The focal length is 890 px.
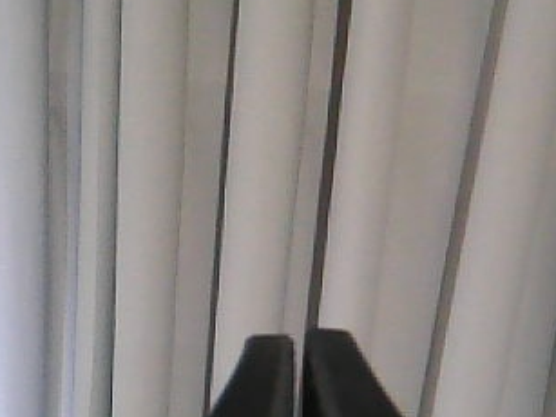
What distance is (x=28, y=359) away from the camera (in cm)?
97.5

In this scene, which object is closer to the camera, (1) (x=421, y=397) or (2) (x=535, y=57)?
(2) (x=535, y=57)

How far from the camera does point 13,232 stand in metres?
0.921

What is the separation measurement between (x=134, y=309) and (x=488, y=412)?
40.3 centimetres

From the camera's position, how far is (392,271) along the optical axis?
97.2 centimetres

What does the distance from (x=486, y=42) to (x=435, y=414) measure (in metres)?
0.408

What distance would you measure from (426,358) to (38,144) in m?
0.483

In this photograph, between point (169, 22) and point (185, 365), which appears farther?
point (185, 365)

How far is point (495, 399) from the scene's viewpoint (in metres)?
0.995

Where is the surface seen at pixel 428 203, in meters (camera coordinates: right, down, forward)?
(0.162, -0.005, 0.958)

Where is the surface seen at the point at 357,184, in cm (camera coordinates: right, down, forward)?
(8.1, -2.5, 90.4)

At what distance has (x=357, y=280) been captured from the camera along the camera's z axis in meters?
0.943

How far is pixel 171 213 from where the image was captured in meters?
0.921

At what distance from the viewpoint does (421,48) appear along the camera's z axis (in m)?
0.895

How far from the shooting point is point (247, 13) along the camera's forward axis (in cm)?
85.8

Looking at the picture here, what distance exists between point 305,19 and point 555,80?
0.258 metres

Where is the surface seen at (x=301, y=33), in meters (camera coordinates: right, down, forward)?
(0.024, -0.173, 0.879)

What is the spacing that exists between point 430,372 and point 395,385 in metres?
0.043

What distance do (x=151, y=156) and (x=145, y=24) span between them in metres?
0.131

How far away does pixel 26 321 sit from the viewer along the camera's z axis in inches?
37.74
